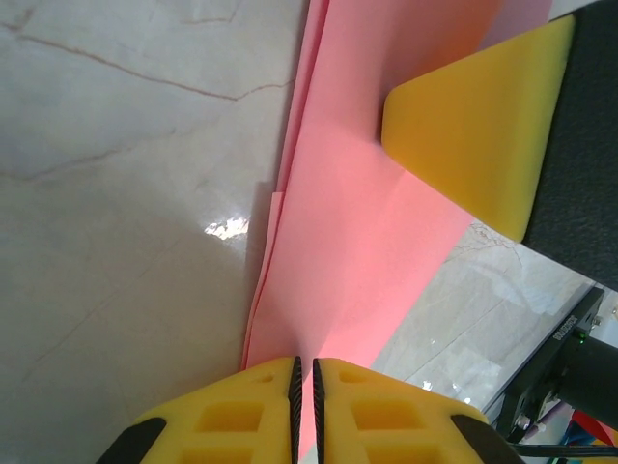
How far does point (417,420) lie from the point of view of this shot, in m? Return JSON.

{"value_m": 0.06}

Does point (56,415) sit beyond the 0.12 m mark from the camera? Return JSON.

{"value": false}

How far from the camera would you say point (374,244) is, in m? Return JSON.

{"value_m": 0.11}

